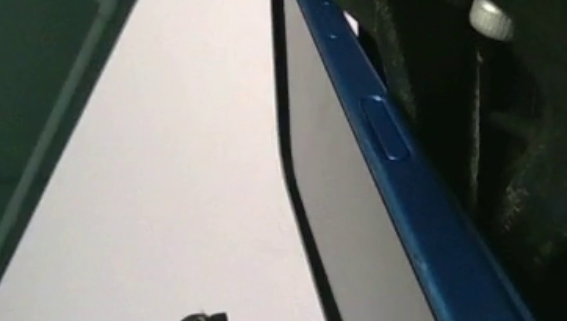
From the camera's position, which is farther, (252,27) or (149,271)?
(149,271)

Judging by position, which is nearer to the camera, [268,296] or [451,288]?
[451,288]

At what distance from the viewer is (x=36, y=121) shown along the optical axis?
9.164 ft

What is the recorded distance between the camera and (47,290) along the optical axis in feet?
2.455

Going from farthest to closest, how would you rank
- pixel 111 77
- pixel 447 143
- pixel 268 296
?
pixel 111 77 > pixel 268 296 > pixel 447 143

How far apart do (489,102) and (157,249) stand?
0.570m

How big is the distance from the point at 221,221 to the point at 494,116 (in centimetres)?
50.5

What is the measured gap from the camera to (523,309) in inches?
2.88

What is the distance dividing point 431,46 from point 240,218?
489 mm

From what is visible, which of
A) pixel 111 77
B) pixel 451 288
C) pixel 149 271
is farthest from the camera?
pixel 111 77

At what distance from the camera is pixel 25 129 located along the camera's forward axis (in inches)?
110.64

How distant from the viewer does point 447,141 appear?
0.335 ft

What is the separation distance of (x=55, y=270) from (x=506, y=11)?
0.729 m

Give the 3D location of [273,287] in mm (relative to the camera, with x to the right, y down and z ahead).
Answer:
(-6, 99, 552)

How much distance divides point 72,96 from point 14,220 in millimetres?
574

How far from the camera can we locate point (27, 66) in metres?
2.692

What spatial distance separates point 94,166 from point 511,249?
66.4 centimetres

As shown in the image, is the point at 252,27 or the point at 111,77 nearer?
the point at 252,27

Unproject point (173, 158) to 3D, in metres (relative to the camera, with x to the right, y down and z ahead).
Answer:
(-0.098, -0.003, 0.634)

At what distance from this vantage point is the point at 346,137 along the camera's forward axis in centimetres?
10.7

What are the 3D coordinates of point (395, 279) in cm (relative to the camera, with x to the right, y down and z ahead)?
(1.5, 1.6, 9.1)

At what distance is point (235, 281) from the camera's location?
0.578 meters

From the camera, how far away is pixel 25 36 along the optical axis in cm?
263.4
